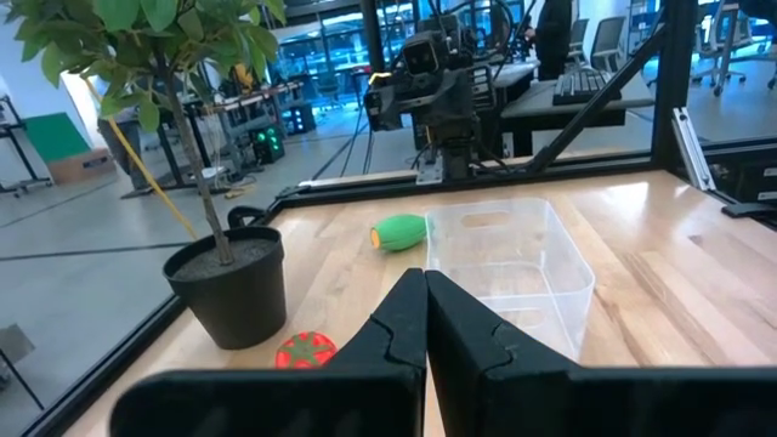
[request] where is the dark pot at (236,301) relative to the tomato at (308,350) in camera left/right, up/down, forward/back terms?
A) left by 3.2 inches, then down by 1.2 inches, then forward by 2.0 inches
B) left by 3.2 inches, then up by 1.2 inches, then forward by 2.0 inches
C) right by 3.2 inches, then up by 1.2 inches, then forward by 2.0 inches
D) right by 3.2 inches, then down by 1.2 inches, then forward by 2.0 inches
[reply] B) left by 3.2 inches, then up by 1.2 inches, then forward by 2.0 inches
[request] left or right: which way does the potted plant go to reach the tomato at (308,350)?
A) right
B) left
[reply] A) right
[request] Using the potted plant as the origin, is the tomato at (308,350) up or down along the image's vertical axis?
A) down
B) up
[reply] A) down
